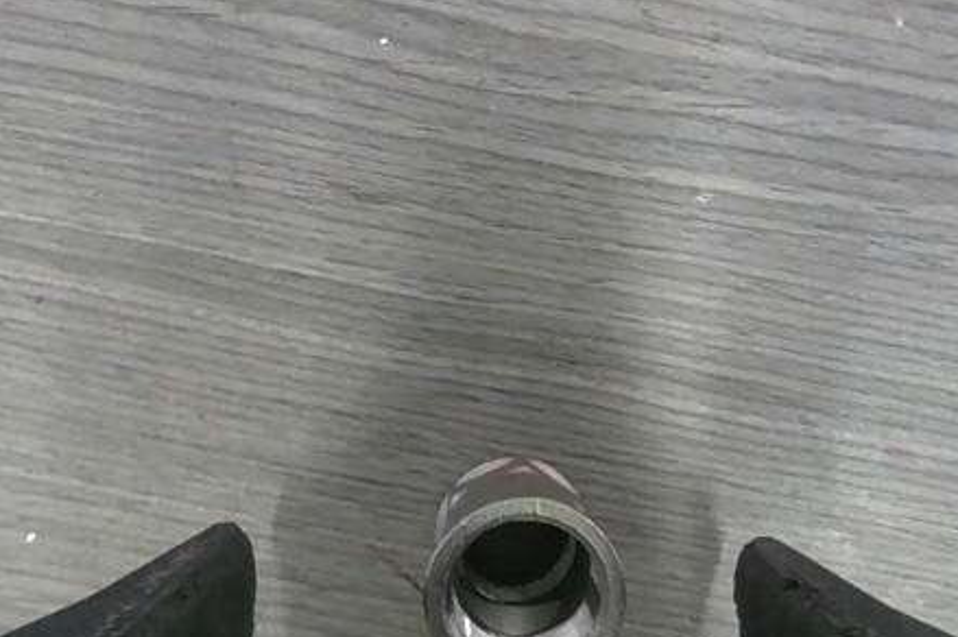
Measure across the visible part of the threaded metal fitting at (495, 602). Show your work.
Physical size ≈ 2.8 cm
Endpoints: (424, 602), (625, 602)
Size in pixels = 625 − 424 = 201 px
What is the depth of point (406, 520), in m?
0.162
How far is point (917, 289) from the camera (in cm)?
15.8
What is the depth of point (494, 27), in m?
0.153
